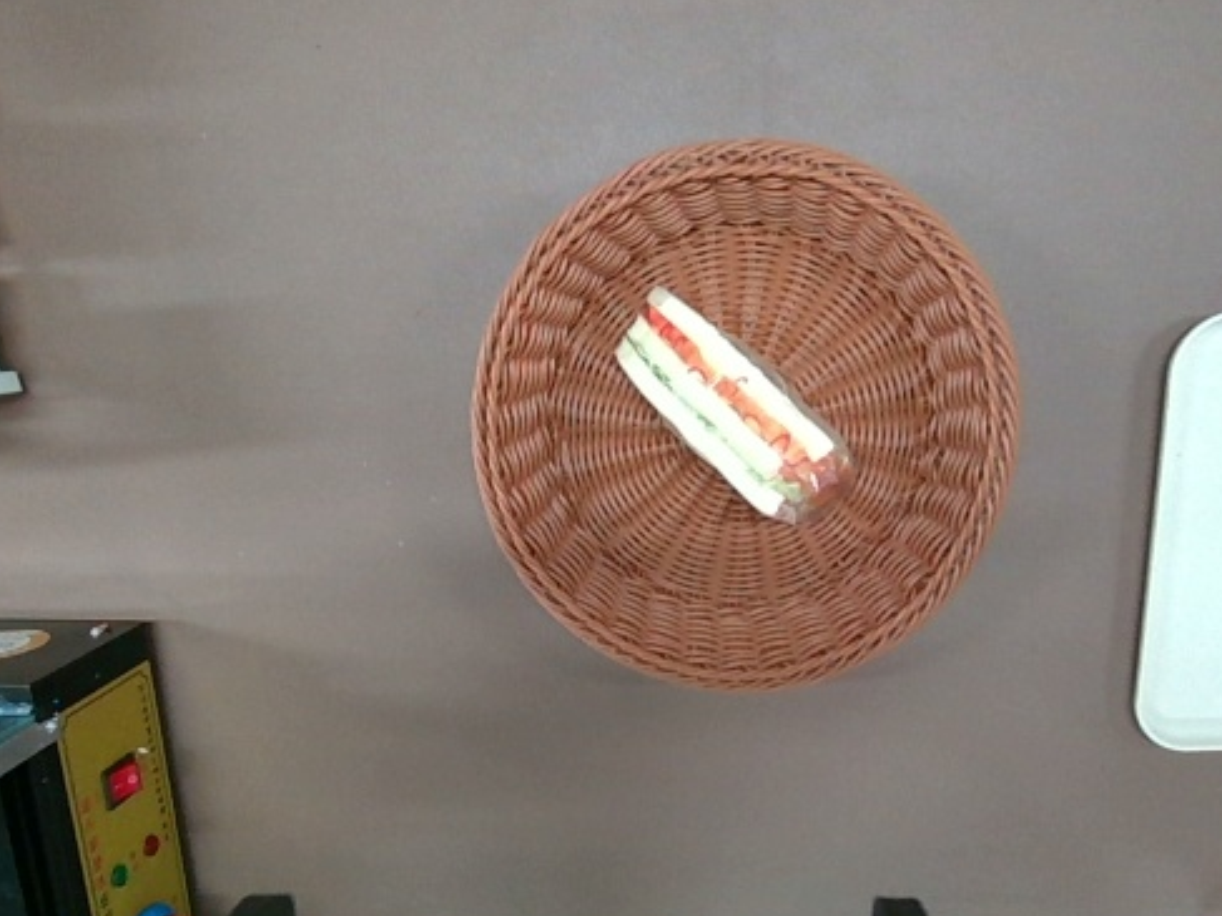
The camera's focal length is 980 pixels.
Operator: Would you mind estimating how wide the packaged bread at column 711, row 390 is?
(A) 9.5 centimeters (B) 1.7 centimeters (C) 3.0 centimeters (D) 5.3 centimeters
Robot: (D) 5.3 centimeters
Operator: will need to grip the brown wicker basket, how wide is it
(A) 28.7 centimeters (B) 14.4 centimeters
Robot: (A) 28.7 centimeters
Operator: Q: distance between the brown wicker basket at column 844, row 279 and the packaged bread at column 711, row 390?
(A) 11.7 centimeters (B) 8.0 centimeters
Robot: (A) 11.7 centimeters
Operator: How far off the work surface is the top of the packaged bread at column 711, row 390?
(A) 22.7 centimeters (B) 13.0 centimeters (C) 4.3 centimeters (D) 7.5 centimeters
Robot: (B) 13.0 centimeters
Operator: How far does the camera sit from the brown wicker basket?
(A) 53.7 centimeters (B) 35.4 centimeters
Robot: (A) 53.7 centimeters
